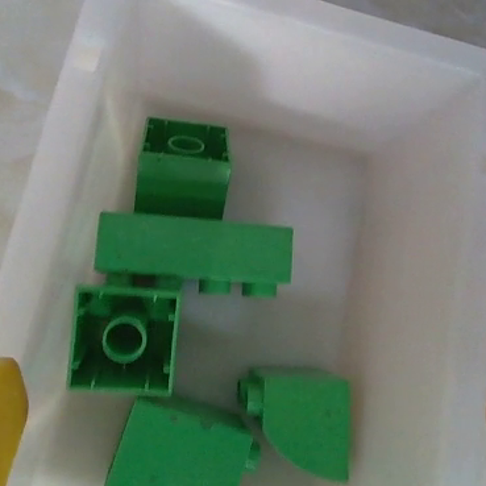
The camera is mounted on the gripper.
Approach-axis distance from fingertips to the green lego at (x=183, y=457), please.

1.4 inches

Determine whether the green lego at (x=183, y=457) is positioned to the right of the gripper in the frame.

nope

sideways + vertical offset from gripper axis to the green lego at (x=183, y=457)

0.9 inches to the left, 2.6 inches down

